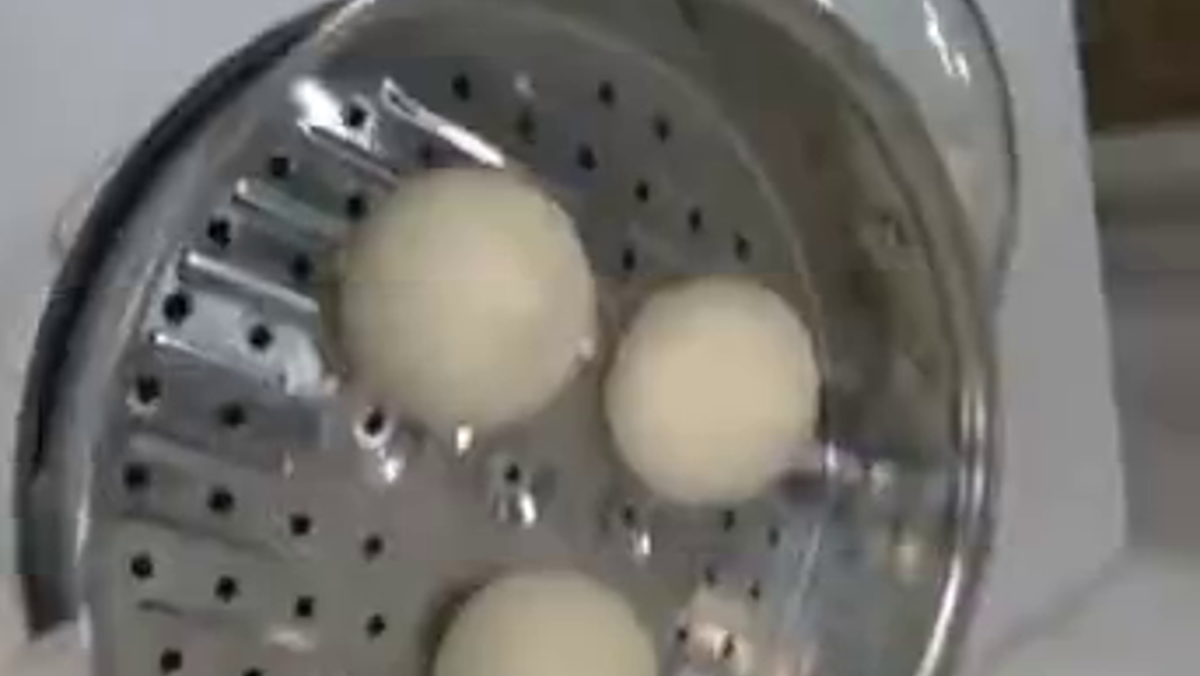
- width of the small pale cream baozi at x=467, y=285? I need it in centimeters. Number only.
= 6.9
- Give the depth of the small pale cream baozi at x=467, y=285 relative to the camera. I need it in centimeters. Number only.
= 30.0
